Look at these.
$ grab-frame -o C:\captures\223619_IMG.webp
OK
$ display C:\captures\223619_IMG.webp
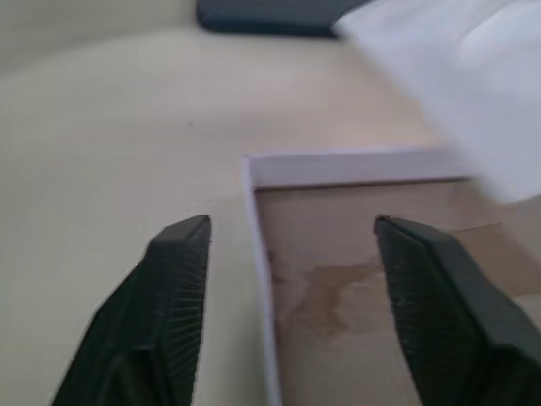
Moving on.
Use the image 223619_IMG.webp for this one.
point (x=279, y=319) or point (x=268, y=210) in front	point (x=279, y=319)
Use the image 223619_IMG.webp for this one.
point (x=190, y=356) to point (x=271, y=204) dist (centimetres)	8.2
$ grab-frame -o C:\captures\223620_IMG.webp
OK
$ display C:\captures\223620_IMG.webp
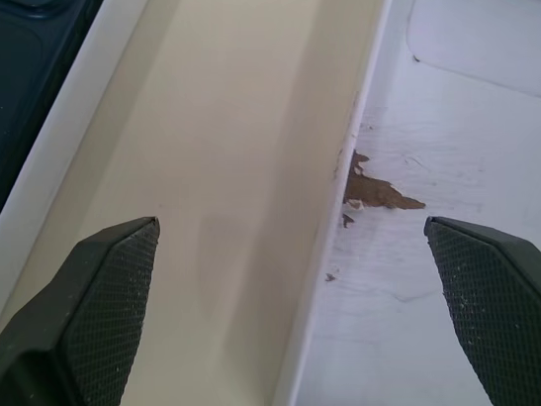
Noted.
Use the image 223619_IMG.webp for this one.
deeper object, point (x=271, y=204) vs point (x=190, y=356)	point (x=271, y=204)
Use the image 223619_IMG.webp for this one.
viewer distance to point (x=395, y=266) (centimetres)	9.1
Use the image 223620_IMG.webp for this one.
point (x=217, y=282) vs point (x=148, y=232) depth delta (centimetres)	3.5
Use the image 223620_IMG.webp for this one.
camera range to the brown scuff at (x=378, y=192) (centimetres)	13.8
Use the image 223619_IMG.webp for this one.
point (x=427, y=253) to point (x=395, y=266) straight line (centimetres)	1.8
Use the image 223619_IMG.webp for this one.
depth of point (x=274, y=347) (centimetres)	11.4
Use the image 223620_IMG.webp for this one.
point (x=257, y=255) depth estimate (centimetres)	13.2
